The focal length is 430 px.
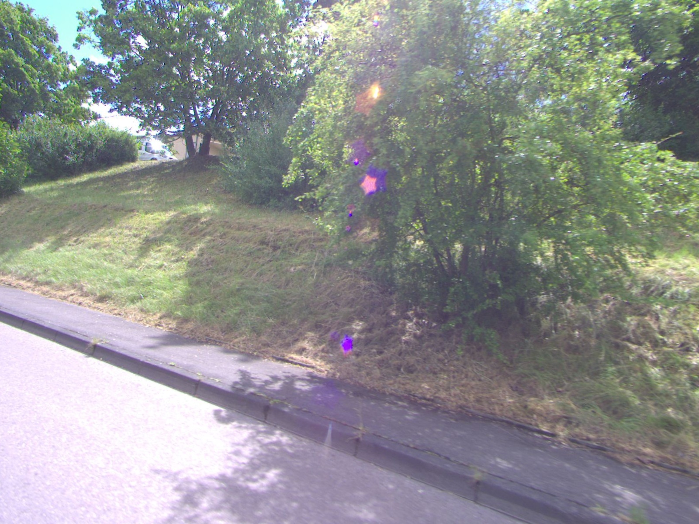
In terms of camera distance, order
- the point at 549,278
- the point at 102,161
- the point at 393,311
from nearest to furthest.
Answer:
the point at 549,278, the point at 393,311, the point at 102,161

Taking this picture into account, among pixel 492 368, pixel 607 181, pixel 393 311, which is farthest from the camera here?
pixel 393 311

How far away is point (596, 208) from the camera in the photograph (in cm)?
565

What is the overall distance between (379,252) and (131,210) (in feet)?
34.2

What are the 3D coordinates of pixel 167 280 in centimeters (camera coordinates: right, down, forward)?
(-386, 37, 909)

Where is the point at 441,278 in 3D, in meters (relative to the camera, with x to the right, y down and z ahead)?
(1.55, 0.27, 7.33)

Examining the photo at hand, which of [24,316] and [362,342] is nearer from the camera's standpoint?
[362,342]

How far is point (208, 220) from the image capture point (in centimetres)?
1186

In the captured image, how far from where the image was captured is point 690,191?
18.6ft

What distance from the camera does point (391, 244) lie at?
6.21 metres

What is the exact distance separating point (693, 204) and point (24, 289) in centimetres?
1277

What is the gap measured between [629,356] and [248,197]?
474 inches

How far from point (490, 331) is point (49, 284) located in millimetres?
9803

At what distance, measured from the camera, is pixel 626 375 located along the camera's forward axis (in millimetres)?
5021

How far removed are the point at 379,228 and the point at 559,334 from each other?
2.82 metres

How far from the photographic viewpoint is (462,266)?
7.11 metres

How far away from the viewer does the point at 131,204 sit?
1439 centimetres

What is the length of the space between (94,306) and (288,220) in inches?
193

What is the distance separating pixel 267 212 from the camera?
13071 mm

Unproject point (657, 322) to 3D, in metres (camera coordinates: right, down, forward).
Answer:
(4.01, 0.77, 5.69)

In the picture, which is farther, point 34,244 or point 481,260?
point 34,244

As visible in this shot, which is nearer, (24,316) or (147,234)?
(24,316)

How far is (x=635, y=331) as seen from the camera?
563cm
